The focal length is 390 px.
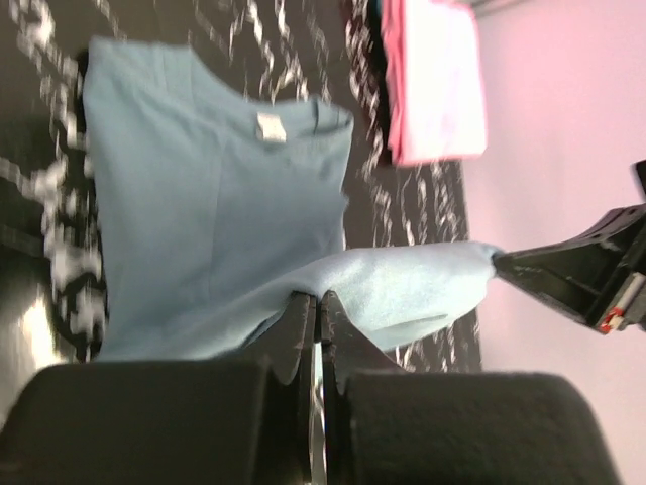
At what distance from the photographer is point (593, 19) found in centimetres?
56.5

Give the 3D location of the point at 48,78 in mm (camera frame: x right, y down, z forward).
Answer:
(-160, -97, 226)

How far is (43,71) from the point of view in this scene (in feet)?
0.736

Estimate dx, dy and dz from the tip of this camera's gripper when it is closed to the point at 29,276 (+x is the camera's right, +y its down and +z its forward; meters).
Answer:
(-0.165, -0.002, 0.071)

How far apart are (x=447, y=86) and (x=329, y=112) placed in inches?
8.90

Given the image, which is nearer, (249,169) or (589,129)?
(249,169)

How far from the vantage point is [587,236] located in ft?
1.012

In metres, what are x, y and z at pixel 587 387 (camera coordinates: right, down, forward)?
(0.489, 0.262, 0.722)

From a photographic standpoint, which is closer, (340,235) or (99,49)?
(99,49)

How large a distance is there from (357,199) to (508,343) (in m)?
0.540

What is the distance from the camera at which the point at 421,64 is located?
19.38 inches

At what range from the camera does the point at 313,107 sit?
1.289ft

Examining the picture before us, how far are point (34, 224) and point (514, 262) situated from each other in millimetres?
333

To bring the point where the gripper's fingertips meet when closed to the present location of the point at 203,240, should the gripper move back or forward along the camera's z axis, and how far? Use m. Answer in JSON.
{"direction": "forward", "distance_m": 0.147}

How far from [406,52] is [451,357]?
474mm

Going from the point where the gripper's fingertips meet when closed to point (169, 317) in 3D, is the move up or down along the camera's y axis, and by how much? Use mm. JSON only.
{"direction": "down", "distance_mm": 30}

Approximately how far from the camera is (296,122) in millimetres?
374

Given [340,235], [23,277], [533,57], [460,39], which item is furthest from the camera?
[533,57]

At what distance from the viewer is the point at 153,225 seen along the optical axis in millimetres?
267

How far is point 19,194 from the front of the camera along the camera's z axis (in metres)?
0.217

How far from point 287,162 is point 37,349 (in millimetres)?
235

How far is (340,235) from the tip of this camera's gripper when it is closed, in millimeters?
268

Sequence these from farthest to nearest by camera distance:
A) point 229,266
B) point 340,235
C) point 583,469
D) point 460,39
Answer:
1. point 460,39
2. point 340,235
3. point 229,266
4. point 583,469

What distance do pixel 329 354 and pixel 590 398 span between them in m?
0.848

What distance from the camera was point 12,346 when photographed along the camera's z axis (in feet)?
0.706

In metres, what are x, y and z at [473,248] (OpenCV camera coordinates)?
(0.116, 0.001, 0.306)

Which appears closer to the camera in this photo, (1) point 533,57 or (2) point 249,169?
(2) point 249,169
